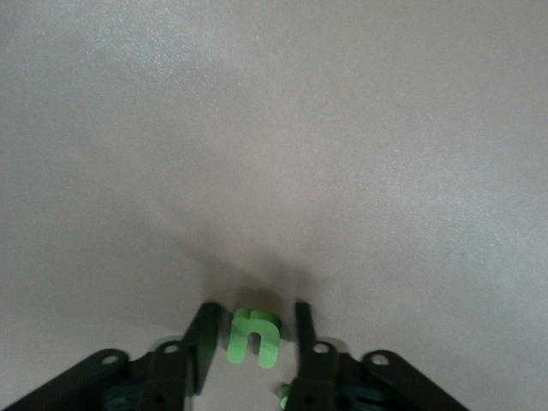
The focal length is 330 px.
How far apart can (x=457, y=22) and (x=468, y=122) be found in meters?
0.040

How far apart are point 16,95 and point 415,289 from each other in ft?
0.636

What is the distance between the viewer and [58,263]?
151 mm

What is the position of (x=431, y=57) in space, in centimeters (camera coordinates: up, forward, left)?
(6.2, 13.5, -6.4)

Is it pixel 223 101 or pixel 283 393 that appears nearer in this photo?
pixel 223 101

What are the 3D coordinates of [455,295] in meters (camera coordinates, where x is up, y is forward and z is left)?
(-0.040, 0.154, -0.084)

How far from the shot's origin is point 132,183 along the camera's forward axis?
0.475 feet

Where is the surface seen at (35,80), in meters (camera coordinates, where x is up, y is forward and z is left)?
(0.053, 0.137, 0.100)

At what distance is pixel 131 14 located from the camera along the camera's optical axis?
0.434ft

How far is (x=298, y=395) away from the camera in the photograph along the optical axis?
86 millimetres

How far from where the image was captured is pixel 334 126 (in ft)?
0.459

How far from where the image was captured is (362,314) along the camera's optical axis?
0.510ft

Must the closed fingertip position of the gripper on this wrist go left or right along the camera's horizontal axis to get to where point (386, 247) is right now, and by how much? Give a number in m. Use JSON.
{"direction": "right", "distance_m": 0.060}

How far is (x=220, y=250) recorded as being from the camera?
150 mm

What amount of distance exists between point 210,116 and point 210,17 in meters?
0.039

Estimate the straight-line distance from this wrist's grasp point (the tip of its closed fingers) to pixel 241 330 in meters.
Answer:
0.019

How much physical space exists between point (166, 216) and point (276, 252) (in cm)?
5.1

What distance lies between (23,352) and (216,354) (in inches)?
3.67

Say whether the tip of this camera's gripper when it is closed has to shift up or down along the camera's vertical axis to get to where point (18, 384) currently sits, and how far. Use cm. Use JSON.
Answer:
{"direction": "down", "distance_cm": 2.4}

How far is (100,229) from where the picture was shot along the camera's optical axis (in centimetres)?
14.8

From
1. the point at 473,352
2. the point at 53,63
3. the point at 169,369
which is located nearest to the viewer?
the point at 169,369

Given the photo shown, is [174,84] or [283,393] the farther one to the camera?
[283,393]

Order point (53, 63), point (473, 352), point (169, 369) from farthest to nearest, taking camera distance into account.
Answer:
point (473, 352)
point (53, 63)
point (169, 369)

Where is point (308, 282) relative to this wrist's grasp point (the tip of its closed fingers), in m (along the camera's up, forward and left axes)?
(0.029, -0.012, -0.025)

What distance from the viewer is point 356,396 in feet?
0.346

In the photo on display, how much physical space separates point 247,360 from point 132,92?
0.132 m
